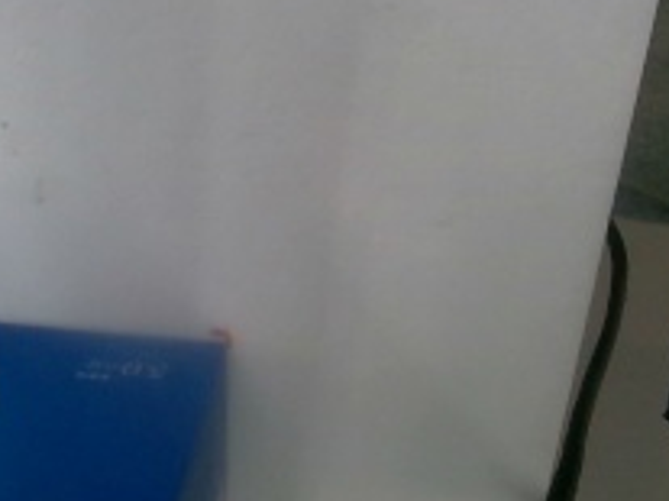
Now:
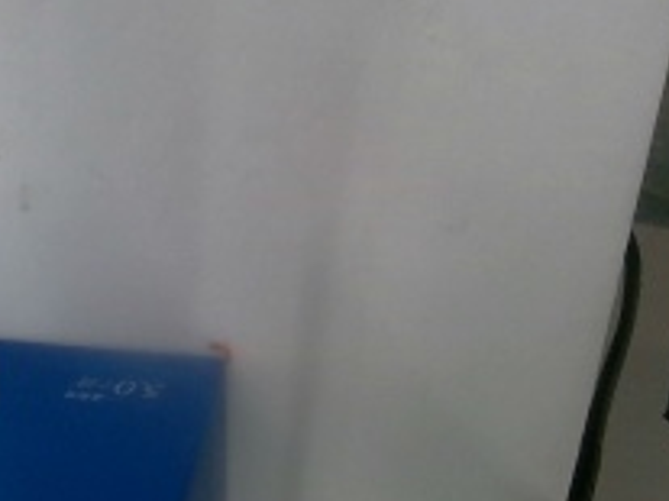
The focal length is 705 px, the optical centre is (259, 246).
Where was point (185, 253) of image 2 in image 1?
[189, 243]
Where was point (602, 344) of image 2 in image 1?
[581, 330]
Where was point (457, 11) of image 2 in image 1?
[443, 17]
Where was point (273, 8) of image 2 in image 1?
[271, 13]
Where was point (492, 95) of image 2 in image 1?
[476, 95]
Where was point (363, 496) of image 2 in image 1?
[356, 474]
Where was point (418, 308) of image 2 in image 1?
[407, 296]
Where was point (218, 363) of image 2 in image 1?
[219, 348]
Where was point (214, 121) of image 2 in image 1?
[217, 119]
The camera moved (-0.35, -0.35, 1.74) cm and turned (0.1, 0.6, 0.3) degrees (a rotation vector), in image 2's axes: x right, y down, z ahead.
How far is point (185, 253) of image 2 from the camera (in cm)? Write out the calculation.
Match in image 1: (189, 243)
Lens distortion: small
Corrected for the turn = (189, 243) rotated by (-0.1, -0.6, -0.3) degrees = (182, 245)
Shift in y = 245 - 253 = -8 px, too small to triangulate
Depth ~ 26.6 cm
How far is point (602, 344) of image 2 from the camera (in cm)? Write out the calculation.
Match in image 1: (581, 330)
Lens distortion: small
Corrected for the turn = (581, 330) rotated by (-0.1, -0.6, -0.3) degrees = (573, 329)
Shift in x = 573 - 602 = -29 px
Pixels from centre = 573 - 259 = 314 px
Depth = (focal length * move right - pixels from centre * move ahead) / shift = (705 * (-0.35) - 314 * 1.74) / (-29) = (-246.75 - 546.36) / (-29) = -793.11 / (-29) = 27.3 cm
